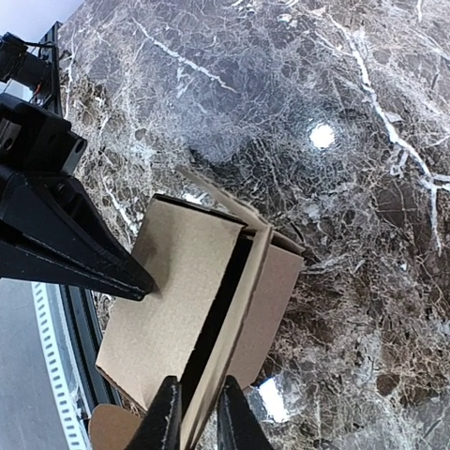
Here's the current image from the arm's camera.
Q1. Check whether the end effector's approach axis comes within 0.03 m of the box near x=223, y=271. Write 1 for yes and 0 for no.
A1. 1

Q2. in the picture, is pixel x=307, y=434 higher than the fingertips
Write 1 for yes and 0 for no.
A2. 0

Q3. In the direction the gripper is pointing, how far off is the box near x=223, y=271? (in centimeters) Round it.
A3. about 5 cm

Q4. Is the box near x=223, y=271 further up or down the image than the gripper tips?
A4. up

